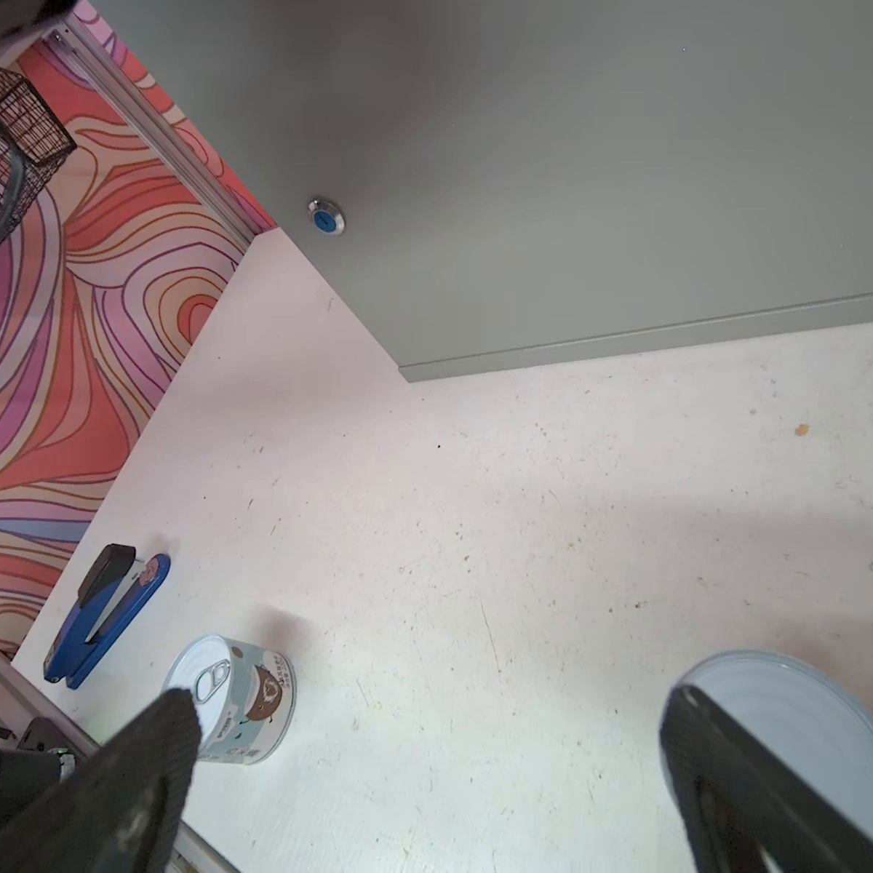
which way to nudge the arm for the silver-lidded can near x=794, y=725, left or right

Right

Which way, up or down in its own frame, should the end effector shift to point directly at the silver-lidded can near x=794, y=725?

Down

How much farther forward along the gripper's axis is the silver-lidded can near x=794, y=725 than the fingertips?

About 52 mm

